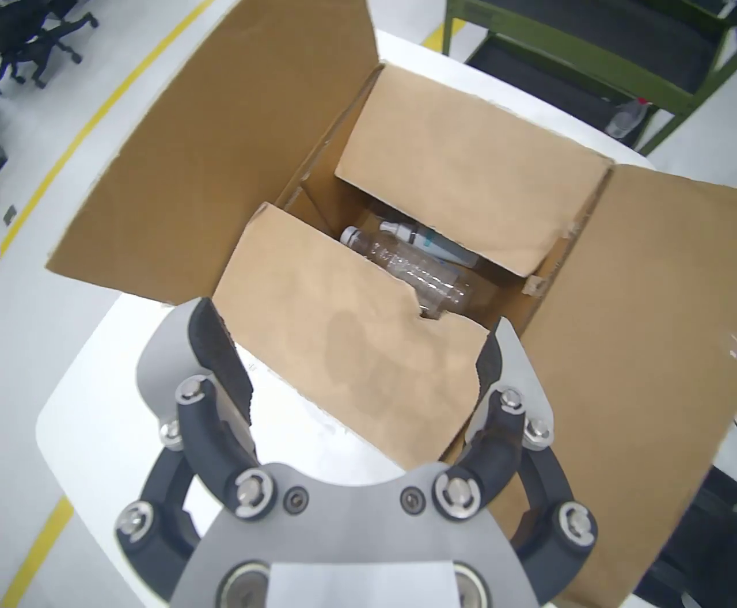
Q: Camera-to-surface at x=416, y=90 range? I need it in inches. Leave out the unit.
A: 10.3
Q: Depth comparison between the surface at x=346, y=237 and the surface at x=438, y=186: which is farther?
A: surface at x=346, y=237
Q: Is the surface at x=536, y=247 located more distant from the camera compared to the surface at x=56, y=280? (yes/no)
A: no
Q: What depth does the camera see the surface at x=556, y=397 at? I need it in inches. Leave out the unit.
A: 7.1
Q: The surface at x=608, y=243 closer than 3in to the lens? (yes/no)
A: no
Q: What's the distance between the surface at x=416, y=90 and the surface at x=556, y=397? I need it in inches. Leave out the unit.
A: 11.7
